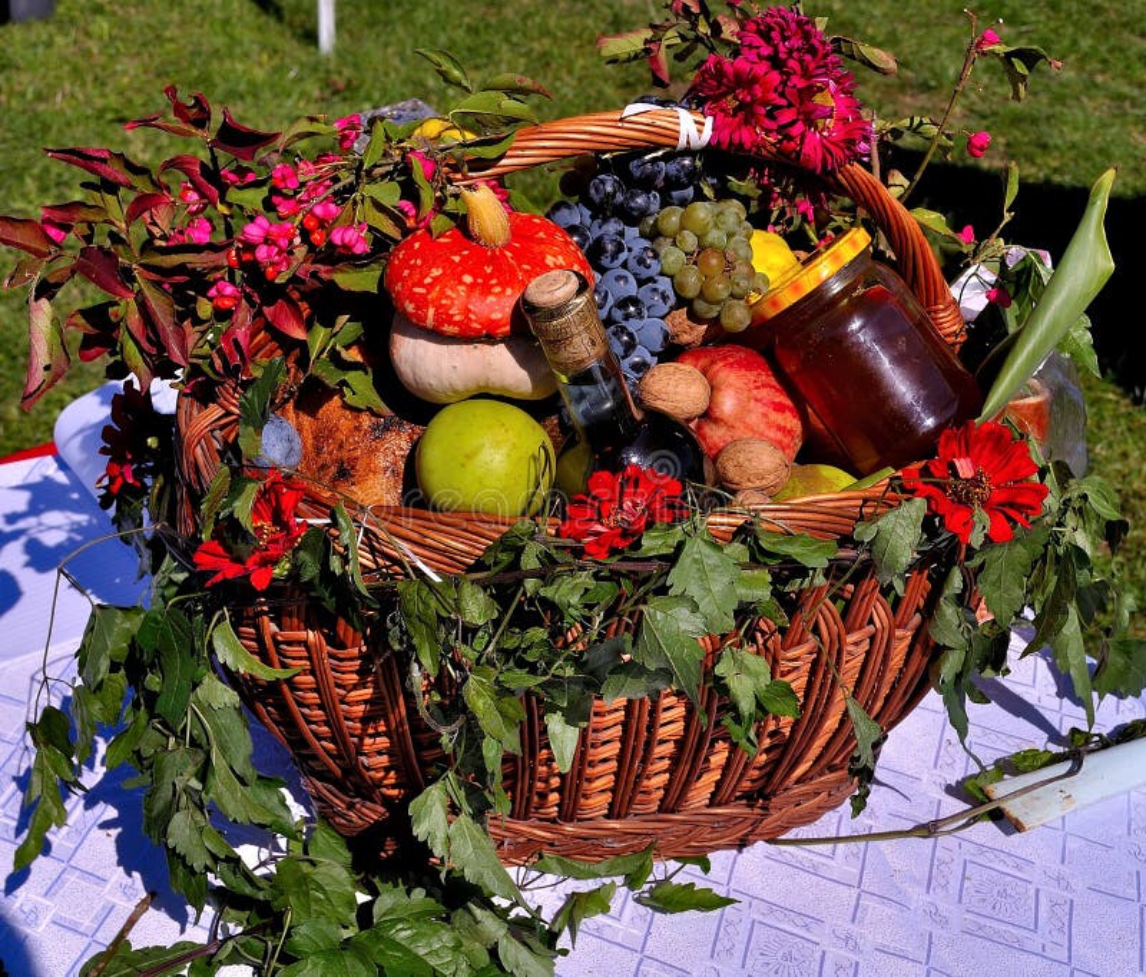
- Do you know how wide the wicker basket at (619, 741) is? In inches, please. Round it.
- 15 inches, roughly.
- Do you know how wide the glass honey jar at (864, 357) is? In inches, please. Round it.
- 3 inches, roughly.
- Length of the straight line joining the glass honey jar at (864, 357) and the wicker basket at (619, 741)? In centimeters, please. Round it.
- Somewhere around 25 centimeters.
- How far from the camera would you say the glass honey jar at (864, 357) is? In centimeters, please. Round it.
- I'd say 96 centimeters.
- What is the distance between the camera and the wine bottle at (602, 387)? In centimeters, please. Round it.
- It's roughly 95 centimeters from the lens.
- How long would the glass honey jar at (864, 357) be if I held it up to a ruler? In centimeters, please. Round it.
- Roughly 13 centimeters at its longest.
